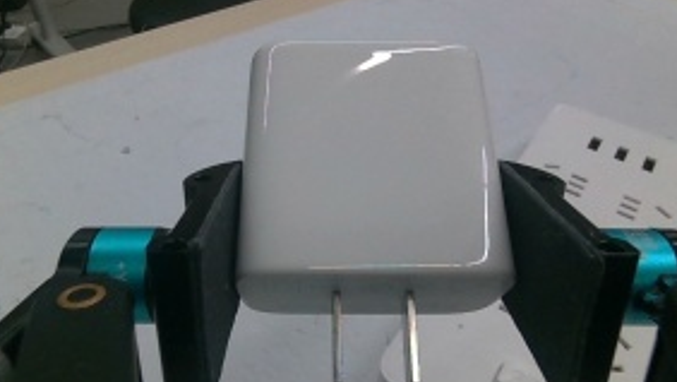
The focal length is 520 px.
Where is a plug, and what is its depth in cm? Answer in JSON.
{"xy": [375, 231], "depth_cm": 9.1}
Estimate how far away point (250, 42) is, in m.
0.414
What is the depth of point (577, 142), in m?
0.281
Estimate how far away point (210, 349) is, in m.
0.080
